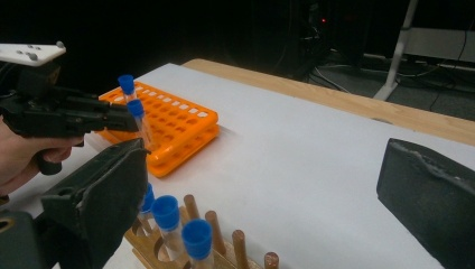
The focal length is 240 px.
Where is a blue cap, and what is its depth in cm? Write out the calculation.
Pixel: (196, 232)
Edges: (183, 239), (211, 239)
Apparent size = 211 - 183 = 28 px
Real size ≈ 1.6 cm
Distance from the camera = focal length × real size / apparent size = 240 × 1.6 / 28 = 13.7 cm
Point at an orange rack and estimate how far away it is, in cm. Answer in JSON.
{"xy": [182, 120], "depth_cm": 36.3}
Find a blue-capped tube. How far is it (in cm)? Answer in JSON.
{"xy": [165, 210], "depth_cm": 14.7}
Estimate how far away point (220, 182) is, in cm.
32.3
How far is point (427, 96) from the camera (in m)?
1.486
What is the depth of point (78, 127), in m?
0.268
